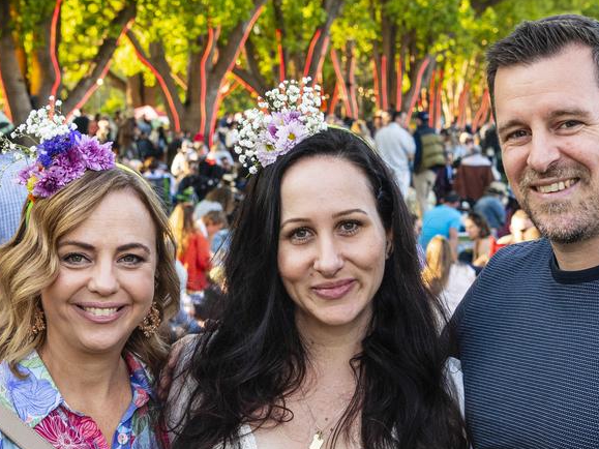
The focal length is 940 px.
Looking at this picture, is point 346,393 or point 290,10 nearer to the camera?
point 346,393

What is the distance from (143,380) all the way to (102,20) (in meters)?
14.9

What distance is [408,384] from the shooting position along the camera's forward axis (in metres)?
2.30

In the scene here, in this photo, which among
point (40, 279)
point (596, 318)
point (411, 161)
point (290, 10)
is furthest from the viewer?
point (290, 10)

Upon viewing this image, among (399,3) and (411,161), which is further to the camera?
(399,3)

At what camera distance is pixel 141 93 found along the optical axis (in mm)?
37919

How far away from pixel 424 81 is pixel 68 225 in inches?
1522

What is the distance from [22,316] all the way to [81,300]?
0.19 metres

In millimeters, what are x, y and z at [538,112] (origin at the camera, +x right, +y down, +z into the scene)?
(497, -233, 1942)

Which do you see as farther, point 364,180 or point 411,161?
point 411,161

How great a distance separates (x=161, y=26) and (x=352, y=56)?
17596mm

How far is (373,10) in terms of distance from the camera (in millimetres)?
35366

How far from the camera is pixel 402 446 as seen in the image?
2.19 metres

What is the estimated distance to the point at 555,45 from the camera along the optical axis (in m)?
1.94

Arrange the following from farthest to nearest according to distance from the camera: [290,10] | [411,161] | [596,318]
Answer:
[290,10] > [411,161] > [596,318]

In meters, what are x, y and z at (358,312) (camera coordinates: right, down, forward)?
(0.14, 0.22, 2.27)

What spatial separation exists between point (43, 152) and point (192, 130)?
2070 cm

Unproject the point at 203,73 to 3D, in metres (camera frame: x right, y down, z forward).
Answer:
(-2.29, -3.58, 22.68)

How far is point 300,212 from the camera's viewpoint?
2306 millimetres

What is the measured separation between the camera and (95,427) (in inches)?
87.3

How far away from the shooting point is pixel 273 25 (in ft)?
96.1

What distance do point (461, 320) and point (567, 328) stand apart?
0.41 m

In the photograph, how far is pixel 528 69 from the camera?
6.44 feet
